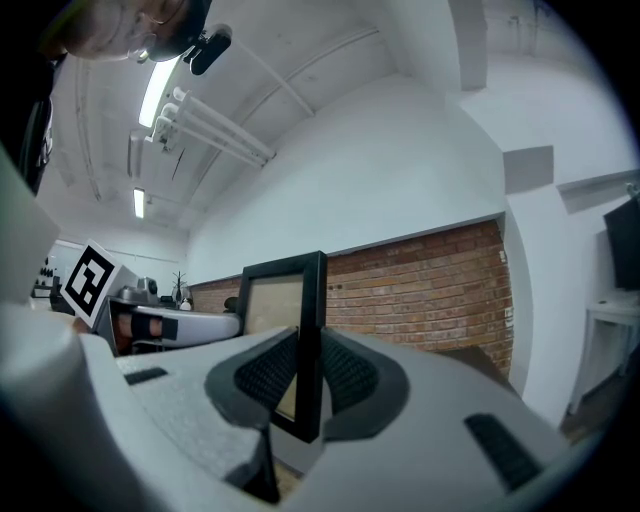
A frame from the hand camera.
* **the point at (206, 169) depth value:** 1.922 m
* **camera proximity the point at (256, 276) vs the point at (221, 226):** the point at (256, 276)
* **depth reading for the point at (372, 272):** 0.944 m
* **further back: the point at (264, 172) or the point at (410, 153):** the point at (264, 172)
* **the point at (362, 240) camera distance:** 0.877 m
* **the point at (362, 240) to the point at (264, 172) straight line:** 1.514 m
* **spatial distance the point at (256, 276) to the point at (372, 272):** 0.924 m
